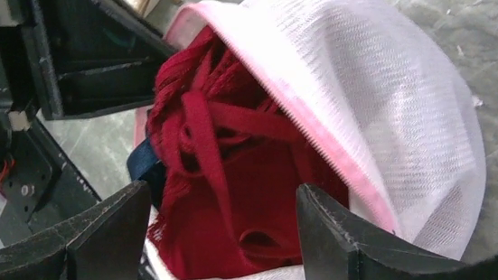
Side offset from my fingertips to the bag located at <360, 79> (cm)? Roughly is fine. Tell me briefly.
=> 5 cm to the right or so.
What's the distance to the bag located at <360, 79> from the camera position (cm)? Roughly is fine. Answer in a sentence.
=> The camera is 14 cm from the bag located at <360, 79>.
